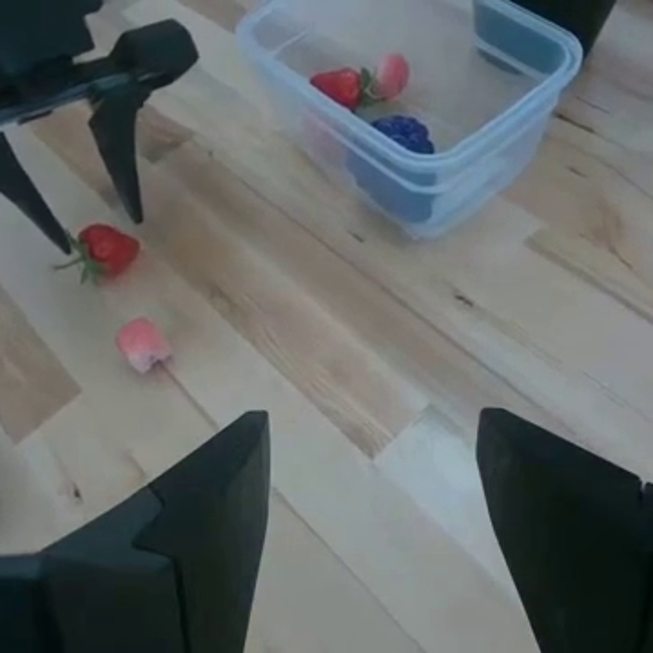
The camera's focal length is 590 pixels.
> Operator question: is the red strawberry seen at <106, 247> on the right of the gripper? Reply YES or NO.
NO
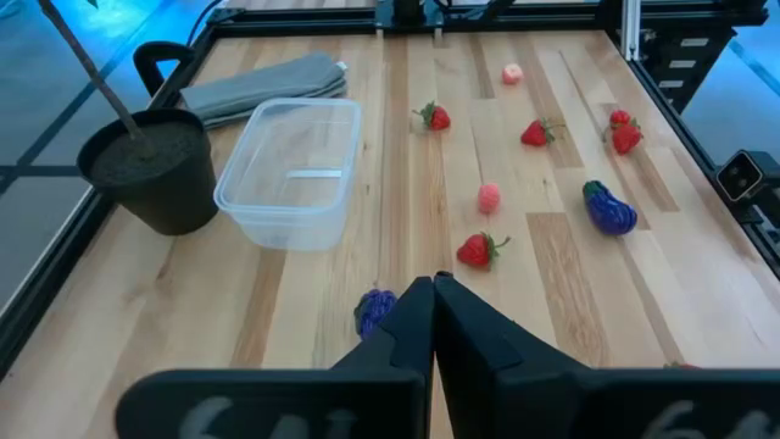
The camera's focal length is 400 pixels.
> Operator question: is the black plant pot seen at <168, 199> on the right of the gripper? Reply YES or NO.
NO
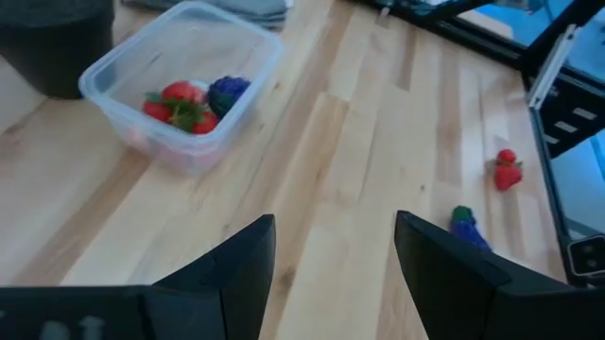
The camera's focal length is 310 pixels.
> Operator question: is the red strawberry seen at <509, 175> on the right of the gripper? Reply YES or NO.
YES
